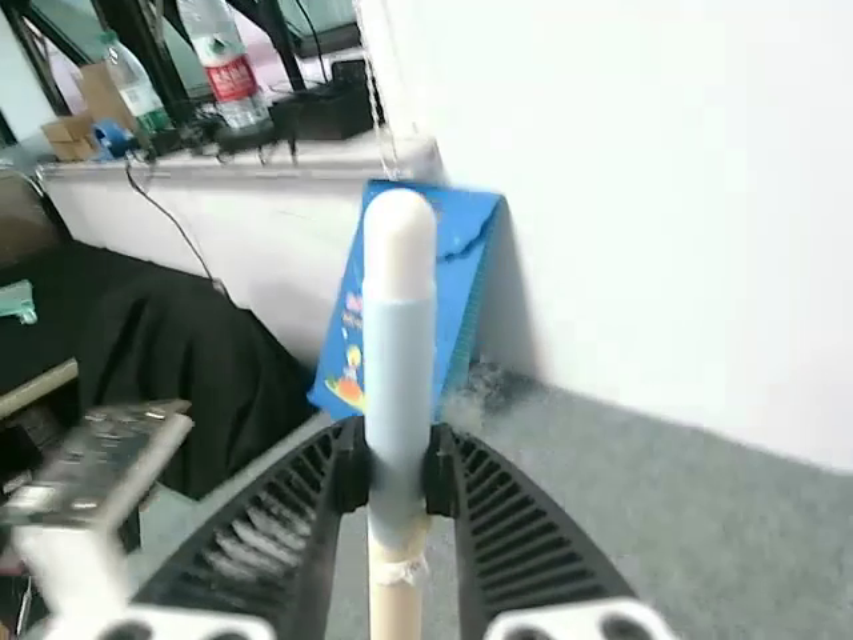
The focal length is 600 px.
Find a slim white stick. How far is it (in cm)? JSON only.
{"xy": [397, 290], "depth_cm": 10.3}
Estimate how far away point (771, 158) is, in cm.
38.4
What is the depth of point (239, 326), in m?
0.85
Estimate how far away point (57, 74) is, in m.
2.07
